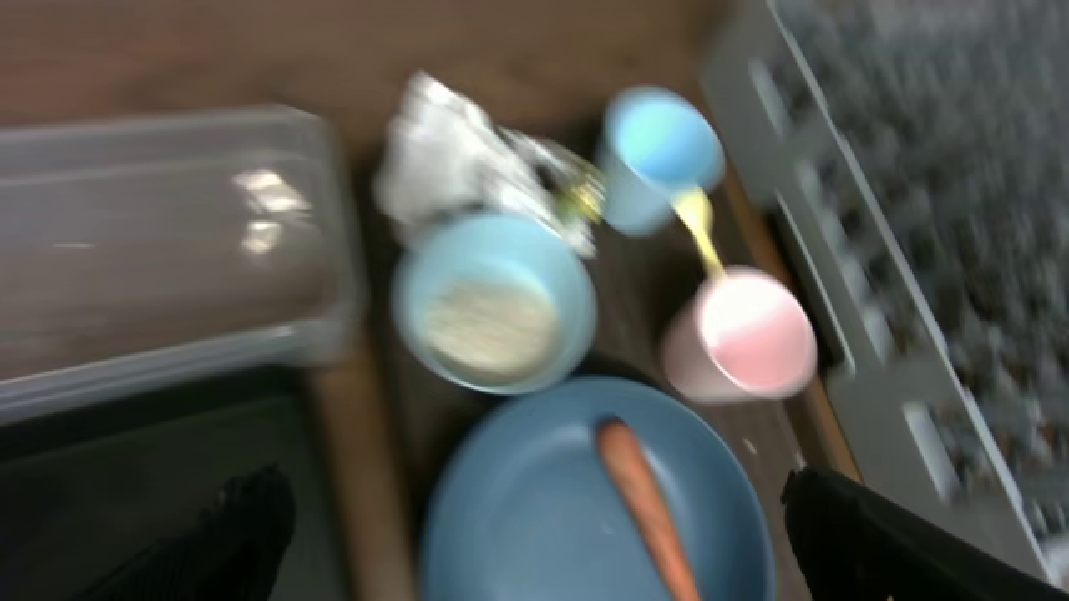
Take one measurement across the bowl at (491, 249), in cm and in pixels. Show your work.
Real size ~ 11.7 cm
Edge pixels: (494, 214), (494, 393)
Apparent size = 393 - 214 = 179 px
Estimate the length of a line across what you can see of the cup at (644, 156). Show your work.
Real size ~ 8.3 cm
Edge pixels: (607, 185), (700, 115)
Apparent size = sqrt((700 - 607)**2 + (185 - 115)**2) = 116 px
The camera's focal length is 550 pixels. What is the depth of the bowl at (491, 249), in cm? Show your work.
Depth = focal length * real size / apparent size = 550 * 11.7 / 179 = 35.9 cm
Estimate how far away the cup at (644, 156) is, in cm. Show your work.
Depth = focal length * real size / apparent size = 550 * 8.3 / 116 = 39.4 cm
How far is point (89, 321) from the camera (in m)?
0.33
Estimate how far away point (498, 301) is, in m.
0.38
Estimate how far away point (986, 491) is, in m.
0.33
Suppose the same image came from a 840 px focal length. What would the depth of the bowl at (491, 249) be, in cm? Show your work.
Depth = focal length * real size / apparent size = 840 * 11.7 / 179 = 54.9 cm
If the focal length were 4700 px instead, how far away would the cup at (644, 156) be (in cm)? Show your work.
Depth = focal length * real size / apparent size = 4700 * 8.3 / 116 = 336.3 cm
